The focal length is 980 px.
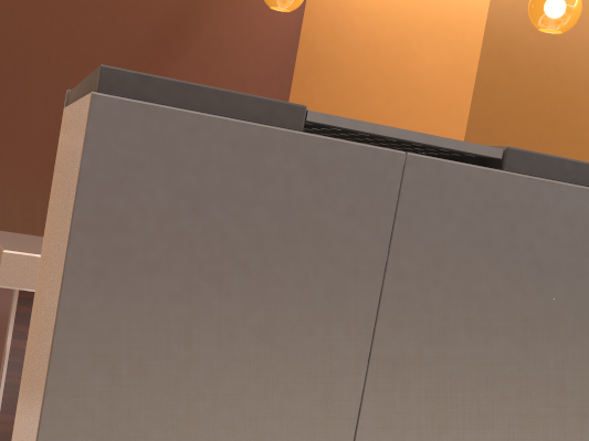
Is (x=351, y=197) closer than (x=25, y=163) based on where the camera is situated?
Yes

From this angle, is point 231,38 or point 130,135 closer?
point 130,135

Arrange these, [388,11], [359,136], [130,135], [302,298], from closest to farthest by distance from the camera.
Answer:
[130,135]
[302,298]
[359,136]
[388,11]

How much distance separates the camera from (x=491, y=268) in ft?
1.44

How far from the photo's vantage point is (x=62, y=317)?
0.39 m

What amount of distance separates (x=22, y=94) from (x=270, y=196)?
487 centimetres

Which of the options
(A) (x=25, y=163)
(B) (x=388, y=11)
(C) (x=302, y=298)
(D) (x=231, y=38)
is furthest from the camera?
(B) (x=388, y=11)

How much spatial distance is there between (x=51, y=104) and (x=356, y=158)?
511 centimetres

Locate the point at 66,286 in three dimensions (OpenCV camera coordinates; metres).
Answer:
(-0.09, 0.03, 0.39)

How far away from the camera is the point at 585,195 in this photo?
45cm

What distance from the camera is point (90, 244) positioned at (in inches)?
15.4

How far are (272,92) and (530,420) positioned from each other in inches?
287

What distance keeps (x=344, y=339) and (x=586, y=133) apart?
262 inches

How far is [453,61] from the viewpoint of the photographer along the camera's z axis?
7.24 m

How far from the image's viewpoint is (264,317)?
0.41 m

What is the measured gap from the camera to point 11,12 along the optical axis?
482 centimetres

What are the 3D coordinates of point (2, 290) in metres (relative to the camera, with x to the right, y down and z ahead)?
(-1.54, 0.37, 5.17)

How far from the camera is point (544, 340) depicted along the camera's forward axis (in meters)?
0.45

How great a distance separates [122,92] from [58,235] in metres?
0.10

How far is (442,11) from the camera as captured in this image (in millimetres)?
7305

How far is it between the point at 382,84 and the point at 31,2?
3.23 metres

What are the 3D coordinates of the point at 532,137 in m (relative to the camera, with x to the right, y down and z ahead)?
(1.68, -0.58, 6.93)

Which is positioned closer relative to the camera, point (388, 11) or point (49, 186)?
point (49, 186)
